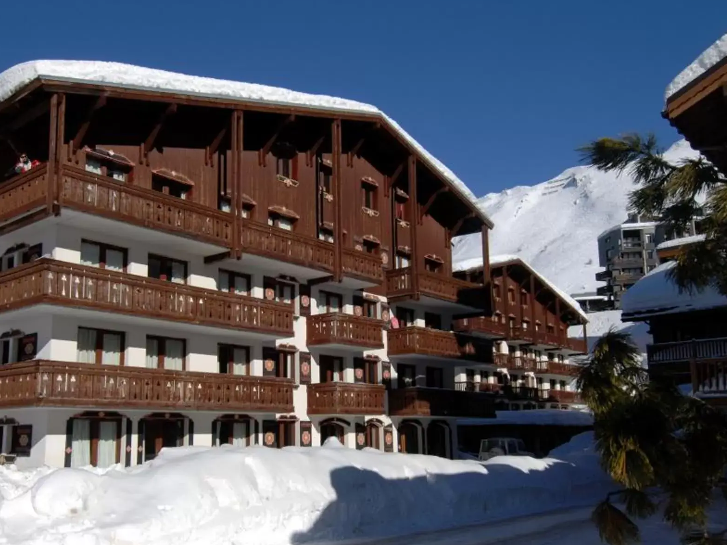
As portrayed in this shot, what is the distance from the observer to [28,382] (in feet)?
68.8

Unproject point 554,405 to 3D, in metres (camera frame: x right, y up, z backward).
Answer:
(13.11, -9.24, -53.40)

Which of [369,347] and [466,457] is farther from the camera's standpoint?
[466,457]

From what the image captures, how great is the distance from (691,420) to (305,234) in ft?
81.3

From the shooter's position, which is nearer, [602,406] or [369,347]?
[602,406]

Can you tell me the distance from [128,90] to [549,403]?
37951 millimetres

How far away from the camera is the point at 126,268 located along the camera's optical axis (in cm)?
2512

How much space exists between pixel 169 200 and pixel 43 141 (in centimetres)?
492

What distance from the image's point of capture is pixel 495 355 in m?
47.2

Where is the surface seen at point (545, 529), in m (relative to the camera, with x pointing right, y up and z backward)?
(4.62, -6.56, -19.52)

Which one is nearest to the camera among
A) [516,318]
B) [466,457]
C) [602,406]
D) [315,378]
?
[602,406]

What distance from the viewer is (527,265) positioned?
51.3m

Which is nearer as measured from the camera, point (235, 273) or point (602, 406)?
point (602, 406)

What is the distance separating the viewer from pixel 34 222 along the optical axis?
74.7ft

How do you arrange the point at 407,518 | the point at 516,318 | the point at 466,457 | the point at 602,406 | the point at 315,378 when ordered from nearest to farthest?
the point at 602,406, the point at 407,518, the point at 315,378, the point at 466,457, the point at 516,318

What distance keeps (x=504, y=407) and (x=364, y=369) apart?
1645cm

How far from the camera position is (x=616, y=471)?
20.6 feet

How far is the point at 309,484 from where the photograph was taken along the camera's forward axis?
19910mm

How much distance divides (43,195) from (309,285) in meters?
12.9

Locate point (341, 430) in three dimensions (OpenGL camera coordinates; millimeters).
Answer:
(-971, -6732, -32245)

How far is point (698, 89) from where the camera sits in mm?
18680

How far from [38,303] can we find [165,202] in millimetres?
5633

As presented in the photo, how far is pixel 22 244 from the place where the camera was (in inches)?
964
